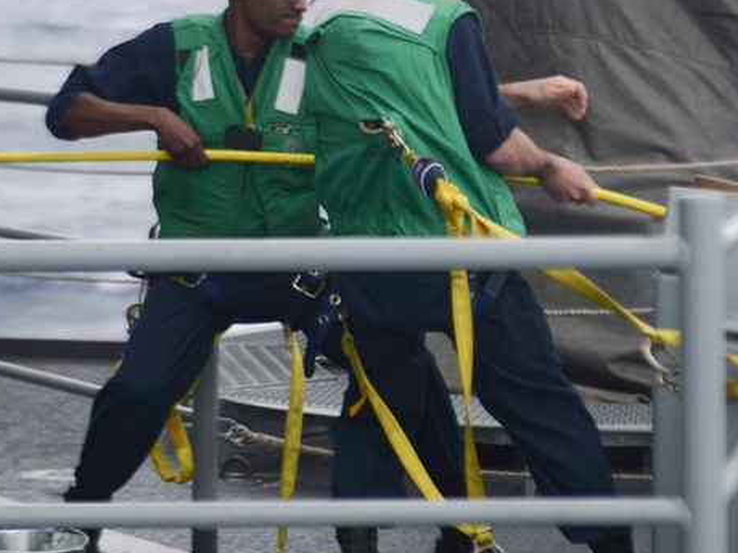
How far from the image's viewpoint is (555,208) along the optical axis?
1128cm

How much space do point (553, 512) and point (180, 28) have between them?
4.01m

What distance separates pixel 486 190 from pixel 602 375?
2.88 meters

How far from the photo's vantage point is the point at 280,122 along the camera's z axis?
9.00 m

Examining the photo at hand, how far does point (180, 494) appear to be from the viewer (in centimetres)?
1231

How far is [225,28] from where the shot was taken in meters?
9.06

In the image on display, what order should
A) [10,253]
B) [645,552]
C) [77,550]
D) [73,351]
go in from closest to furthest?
[10,253], [77,550], [645,552], [73,351]

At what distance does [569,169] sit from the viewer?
838 cm

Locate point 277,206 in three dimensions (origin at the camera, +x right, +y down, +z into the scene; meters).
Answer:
(-0.23, -0.18, 8.95)

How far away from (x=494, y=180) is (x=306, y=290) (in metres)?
0.52

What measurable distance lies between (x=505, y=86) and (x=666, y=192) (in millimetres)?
1307

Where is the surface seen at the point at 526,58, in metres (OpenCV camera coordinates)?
(0.49, -0.68, 11.21)

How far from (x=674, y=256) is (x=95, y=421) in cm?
360

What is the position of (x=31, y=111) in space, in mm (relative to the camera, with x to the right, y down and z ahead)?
(-7522, -3671, 79680)

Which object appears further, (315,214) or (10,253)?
(315,214)

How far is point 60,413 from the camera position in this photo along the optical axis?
13758 millimetres

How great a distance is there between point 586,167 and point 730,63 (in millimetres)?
552

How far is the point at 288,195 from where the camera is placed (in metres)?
8.98

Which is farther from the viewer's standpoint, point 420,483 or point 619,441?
point 619,441

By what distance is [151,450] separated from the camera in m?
8.96

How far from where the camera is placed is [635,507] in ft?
17.2

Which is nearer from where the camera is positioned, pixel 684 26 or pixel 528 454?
pixel 528 454

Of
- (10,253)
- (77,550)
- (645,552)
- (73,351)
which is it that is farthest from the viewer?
(73,351)
